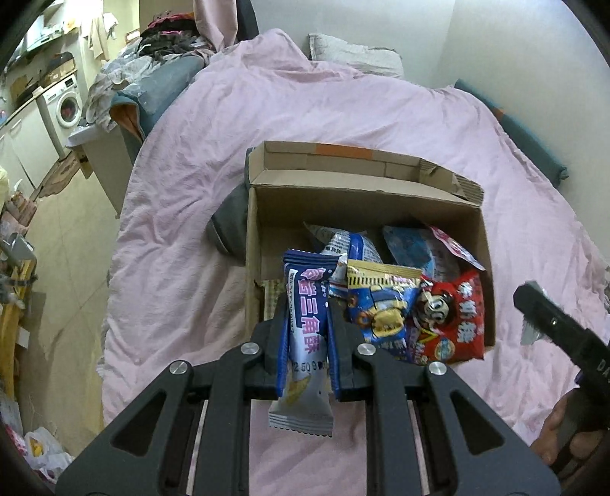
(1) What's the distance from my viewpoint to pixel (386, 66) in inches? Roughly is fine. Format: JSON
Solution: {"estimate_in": 43}
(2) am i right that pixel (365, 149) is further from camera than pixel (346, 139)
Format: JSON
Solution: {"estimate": false}
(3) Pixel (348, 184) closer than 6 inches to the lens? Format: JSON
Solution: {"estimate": false}
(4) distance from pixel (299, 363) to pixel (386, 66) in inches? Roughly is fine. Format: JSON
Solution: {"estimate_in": 63}
